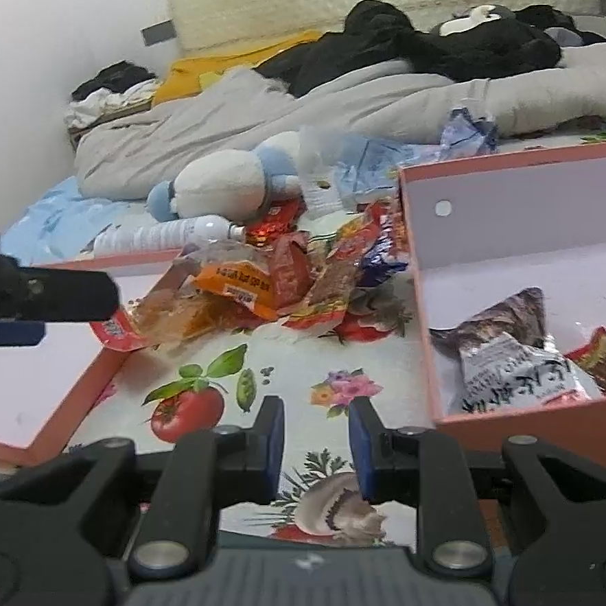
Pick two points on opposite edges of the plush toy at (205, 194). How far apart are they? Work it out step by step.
True span ≈ 22.6 cm
Edge pixels: (148, 210), (296, 169)
Span in the image = √((296 - 148)² + (210 - 169)²) = 154 px
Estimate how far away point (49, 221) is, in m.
0.996
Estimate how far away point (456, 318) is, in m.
0.462
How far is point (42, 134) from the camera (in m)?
1.807
